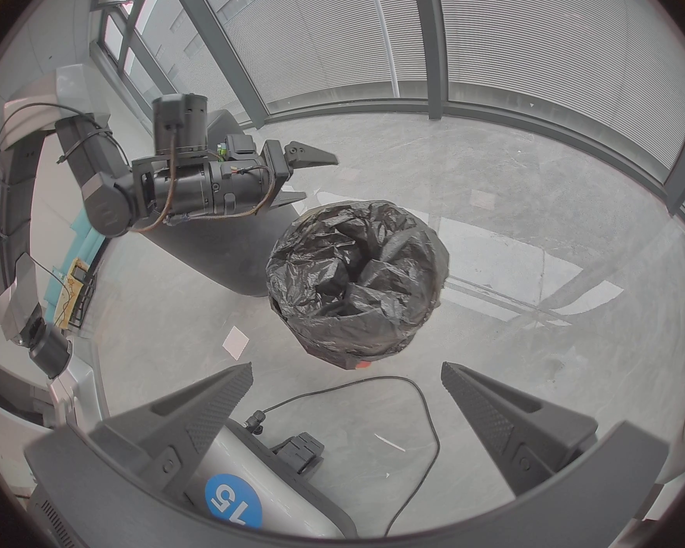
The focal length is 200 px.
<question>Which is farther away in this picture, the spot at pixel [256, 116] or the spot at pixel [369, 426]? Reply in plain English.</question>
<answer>The spot at pixel [256, 116] is deeper.</answer>
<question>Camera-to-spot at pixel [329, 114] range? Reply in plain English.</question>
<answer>That's 1152 mm.</answer>
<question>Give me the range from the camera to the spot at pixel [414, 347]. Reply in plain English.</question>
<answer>429 mm, roughly.</answer>
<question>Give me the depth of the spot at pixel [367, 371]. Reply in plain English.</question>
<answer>It's 435 mm away.</answer>
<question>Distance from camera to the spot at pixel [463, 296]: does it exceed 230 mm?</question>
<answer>Yes</answer>
